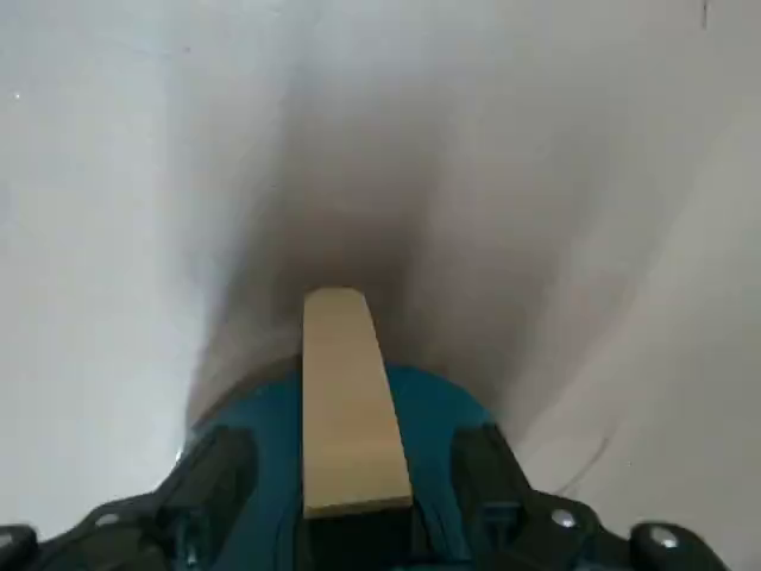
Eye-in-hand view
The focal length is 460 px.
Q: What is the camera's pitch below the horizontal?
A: about 61 degrees
